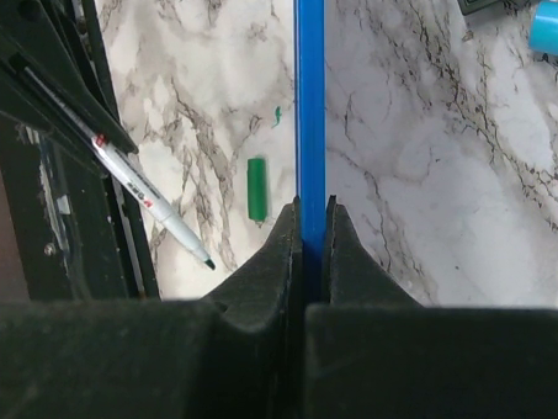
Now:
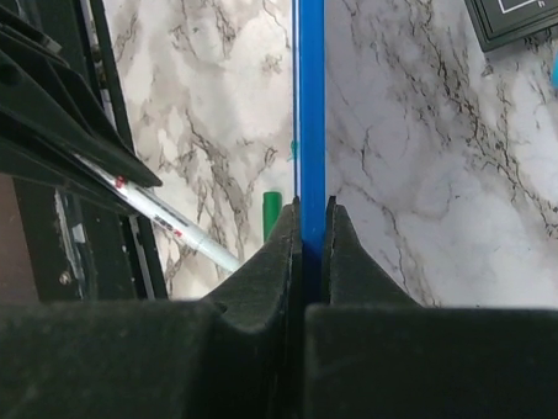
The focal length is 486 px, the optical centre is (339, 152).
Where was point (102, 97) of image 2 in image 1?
[91, 67]
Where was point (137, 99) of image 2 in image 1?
[122, 69]
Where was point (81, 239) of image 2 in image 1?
[66, 211]
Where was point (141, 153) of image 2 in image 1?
[126, 123]
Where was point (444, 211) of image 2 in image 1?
[424, 174]
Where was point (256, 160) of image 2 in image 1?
[241, 128]
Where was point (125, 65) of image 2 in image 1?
[110, 35]
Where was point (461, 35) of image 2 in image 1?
[442, 1]
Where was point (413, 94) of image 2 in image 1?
[395, 59]
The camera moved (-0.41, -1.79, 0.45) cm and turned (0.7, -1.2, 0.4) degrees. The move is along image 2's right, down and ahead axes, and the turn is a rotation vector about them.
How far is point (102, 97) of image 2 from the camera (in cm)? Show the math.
In image 1: (91, 67)
Lens distortion: small
With the camera's turn undone = (91, 67) rotated by (-0.7, 1.2, -0.4) degrees = (104, 76)
Disparity in y = 76 - 97 = -21 px
Pixels from centre = 76 - 152 = -76 px
Depth = (focal length * move down - pixels from centre * move ahead) / disparity = (486 * (-1.79) - (-76) * 0.45) / (-21) = (-869.94 - (-34.2)) / (-21) = -835.74 / (-21) = 39.8 cm
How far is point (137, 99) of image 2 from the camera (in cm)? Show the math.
In image 1: (122, 69)
Lens distortion: small
With the camera's turn undone = (122, 69) rotated by (-0.7, 1.2, -0.4) degrees = (134, 77)
Disparity in y = 77 - 99 = -22 px
Pixels from centre = 77 - 152 = -75 px
Depth = (focal length * move down - pixels from centre * move ahead) / disparity = (486 * (-1.79) - (-75) * 0.45) / (-22) = (-869.94 - (-33.75)) / (-22) = -836.19 / (-22) = 38.0 cm
